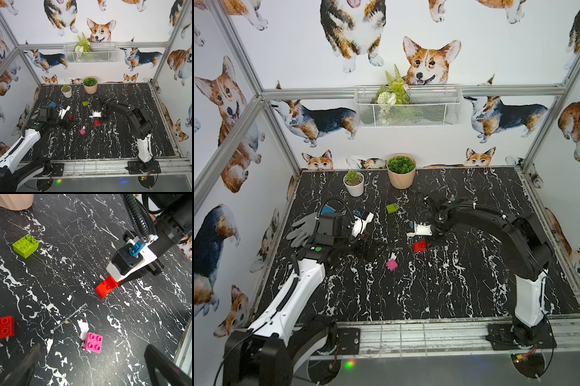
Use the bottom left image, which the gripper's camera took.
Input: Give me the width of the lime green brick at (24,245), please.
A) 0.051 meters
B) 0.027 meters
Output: A
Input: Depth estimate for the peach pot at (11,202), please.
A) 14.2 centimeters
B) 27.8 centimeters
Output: B
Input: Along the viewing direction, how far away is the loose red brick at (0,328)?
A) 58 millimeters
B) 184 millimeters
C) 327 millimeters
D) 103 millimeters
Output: B
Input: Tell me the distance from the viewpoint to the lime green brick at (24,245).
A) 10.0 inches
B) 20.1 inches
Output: A
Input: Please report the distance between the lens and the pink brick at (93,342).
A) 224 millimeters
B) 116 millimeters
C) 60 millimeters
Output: A
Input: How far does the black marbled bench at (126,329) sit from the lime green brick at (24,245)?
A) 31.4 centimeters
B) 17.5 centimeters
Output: A
